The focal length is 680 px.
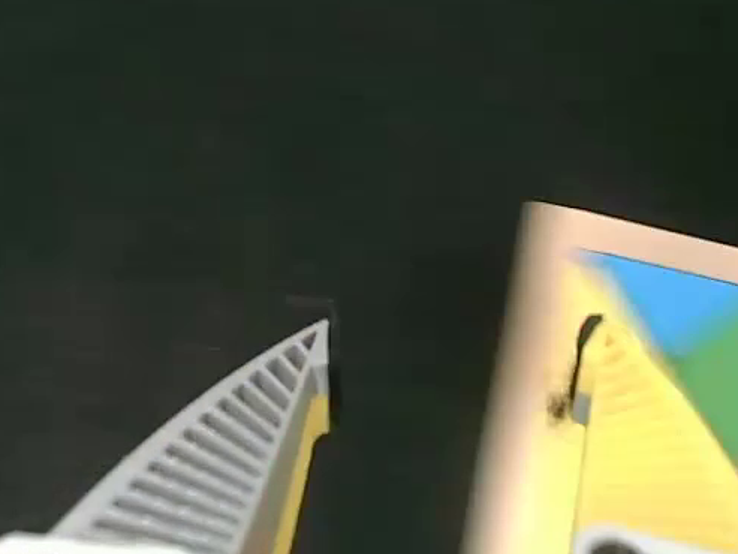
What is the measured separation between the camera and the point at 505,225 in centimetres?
17.9

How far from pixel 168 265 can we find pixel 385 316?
0.058m

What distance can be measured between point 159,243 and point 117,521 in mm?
102

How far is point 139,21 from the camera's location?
171 mm

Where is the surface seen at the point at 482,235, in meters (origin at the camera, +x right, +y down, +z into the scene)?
(0.030, -0.011, 0.179)

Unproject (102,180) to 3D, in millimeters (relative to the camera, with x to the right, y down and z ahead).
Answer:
(-68, -25, 173)

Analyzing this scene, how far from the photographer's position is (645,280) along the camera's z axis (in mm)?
181

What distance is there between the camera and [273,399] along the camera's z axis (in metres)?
0.112

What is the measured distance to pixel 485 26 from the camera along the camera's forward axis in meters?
0.174

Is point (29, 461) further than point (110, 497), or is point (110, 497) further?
point (29, 461)

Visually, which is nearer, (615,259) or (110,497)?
(110,497)

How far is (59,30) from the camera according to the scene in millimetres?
170

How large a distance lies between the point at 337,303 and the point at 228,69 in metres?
0.066

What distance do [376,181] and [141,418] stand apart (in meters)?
0.086

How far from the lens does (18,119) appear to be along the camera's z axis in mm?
171

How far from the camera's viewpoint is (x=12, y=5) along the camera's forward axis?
16.9 centimetres

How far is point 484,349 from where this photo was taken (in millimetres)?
182

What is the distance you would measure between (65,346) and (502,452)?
117 millimetres

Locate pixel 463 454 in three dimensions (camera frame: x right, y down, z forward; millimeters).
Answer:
(25, 47, 184)
